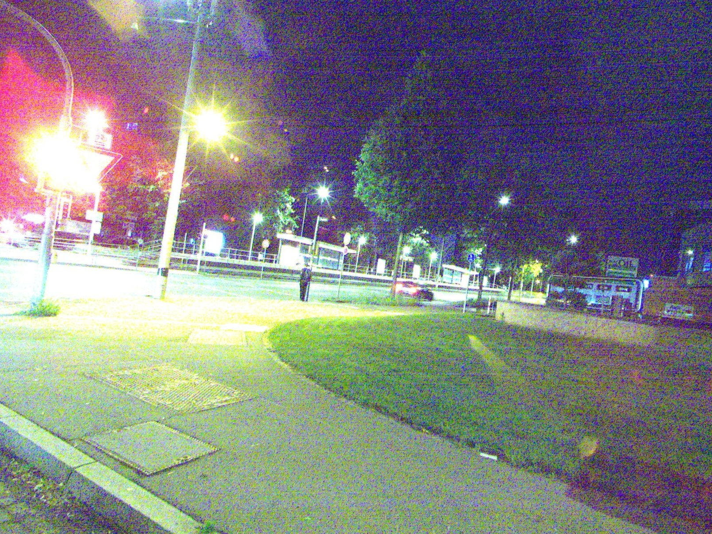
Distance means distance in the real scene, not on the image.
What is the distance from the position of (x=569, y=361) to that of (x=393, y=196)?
18316 millimetres

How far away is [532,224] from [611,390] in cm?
3110

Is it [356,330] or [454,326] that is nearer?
[454,326]

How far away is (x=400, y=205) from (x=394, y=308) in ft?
19.2

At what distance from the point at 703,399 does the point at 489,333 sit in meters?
2.96

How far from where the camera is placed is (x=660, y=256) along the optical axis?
55.3 metres

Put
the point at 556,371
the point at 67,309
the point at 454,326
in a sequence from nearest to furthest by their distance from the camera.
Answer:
the point at 556,371 → the point at 454,326 → the point at 67,309

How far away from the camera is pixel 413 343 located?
22.7 feet

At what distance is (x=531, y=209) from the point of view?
36.2 m

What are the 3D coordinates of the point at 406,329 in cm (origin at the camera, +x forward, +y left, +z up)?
(792, -93, -111)

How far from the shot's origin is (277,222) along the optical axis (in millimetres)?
56992

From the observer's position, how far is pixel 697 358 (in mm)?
6232

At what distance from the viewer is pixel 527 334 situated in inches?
272

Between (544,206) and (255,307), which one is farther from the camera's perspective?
(544,206)

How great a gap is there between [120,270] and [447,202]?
57.9ft

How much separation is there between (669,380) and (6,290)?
15.2 m

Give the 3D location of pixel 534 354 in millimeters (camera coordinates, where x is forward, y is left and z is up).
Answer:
(6108, -2566, -1209)

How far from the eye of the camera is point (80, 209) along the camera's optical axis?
155 feet

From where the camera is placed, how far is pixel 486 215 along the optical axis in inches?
1330

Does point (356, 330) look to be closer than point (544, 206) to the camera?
Yes

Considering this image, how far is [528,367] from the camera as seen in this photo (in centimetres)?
570

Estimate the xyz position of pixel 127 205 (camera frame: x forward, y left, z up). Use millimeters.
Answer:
(52932, 26283, 6815)

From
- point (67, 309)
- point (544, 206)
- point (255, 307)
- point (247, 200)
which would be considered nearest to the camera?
point (67, 309)
